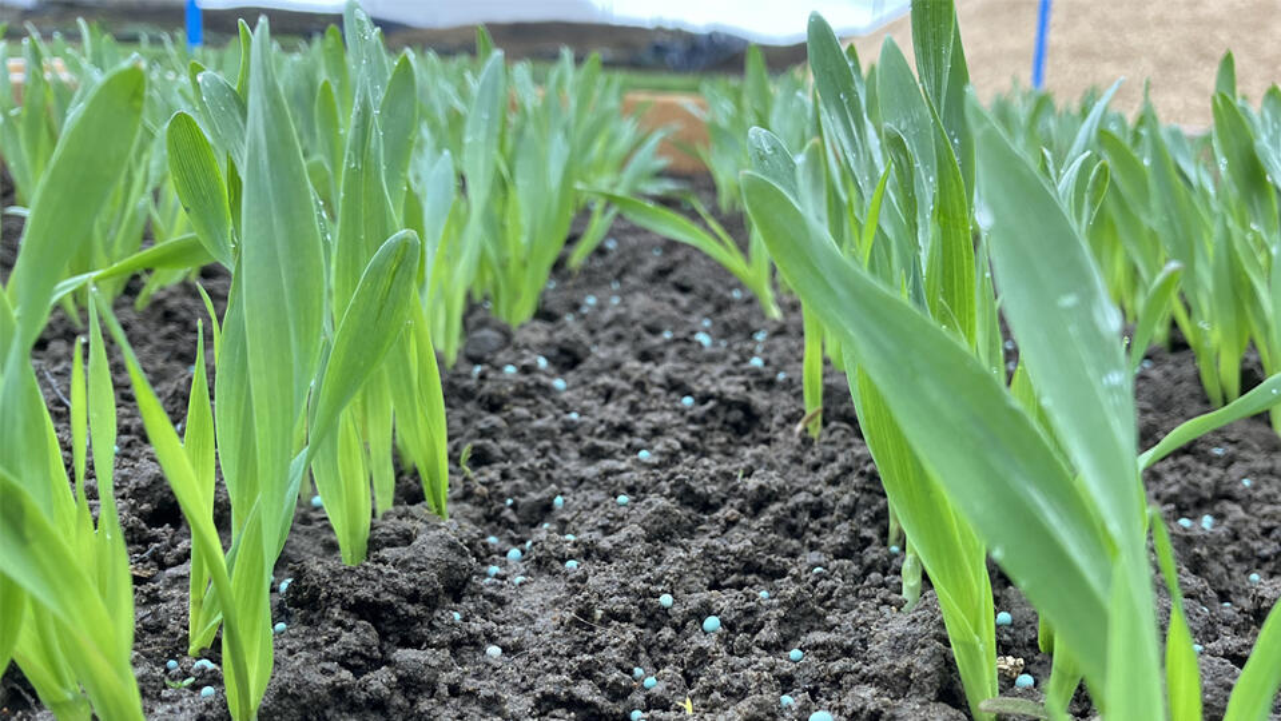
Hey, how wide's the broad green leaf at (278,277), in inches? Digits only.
0.6
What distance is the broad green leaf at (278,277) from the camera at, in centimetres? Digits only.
26.0
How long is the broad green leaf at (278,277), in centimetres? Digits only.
10.0
